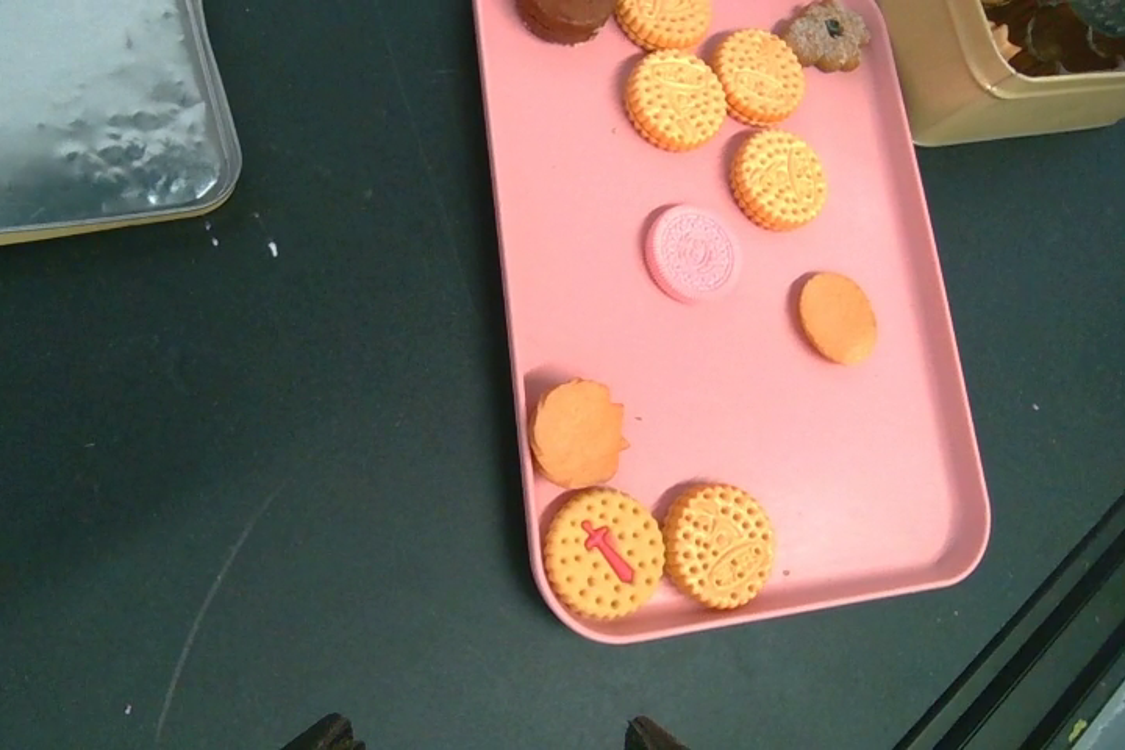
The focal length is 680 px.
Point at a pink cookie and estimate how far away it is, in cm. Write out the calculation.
Location: (692, 261)
Opposite edges: (656, 220), (725, 289)
Apparent size = √((725 − 656)² + (289 − 220)²) = 98 px
True size ≈ 4.2 cm
Distance = focal length × true size / apparent size = 680 × 4.2 / 98 = 29.1 cm
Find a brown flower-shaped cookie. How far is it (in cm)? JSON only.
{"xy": [827, 35], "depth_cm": 33.3}
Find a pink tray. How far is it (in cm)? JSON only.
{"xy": [846, 441], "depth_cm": 30.3}
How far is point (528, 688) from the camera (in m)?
0.249
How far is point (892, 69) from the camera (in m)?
0.339
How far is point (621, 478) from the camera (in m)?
0.271
